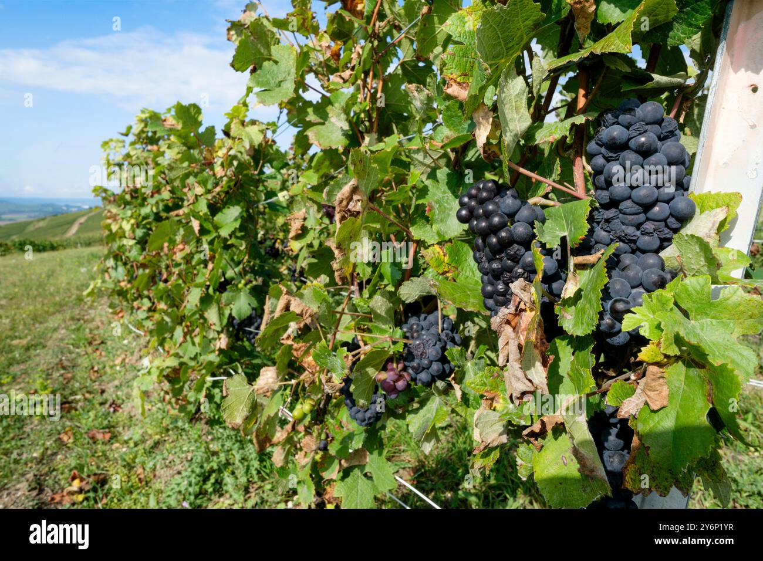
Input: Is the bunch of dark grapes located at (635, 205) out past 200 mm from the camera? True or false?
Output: True
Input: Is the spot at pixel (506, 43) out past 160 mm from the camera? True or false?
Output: True
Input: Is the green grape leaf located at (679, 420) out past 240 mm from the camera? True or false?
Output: True
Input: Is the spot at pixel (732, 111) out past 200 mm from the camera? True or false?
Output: True
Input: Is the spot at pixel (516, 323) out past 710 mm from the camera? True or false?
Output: False
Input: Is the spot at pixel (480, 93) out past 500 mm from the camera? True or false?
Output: False
